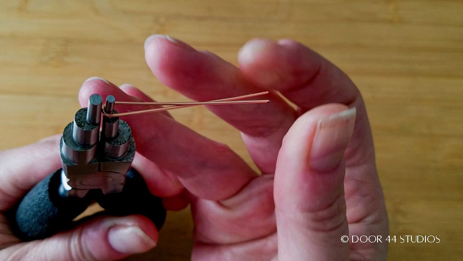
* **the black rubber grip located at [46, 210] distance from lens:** 21 cm
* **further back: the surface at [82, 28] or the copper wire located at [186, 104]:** the surface at [82, 28]
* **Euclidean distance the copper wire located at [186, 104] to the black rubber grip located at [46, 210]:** 7 cm
